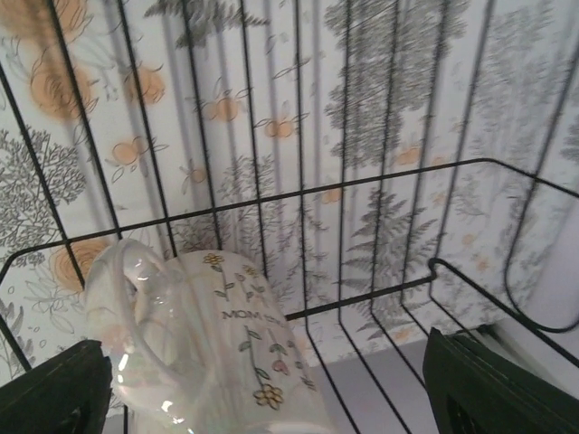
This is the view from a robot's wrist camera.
Q1. Relative to the camera, is point 358,298 nearer than point 536,402? Yes or no?
A1. no

Q2. Point 274,218 closer than point 345,46? Yes or no?
A2. no

Q3. Is point 473,126 farther from the camera than point 89,195, or is it the other way around?
A3. point 473,126

Q4. Guess how far point 387,38 is from the lens. No need to be exact.
A4. about 9 inches

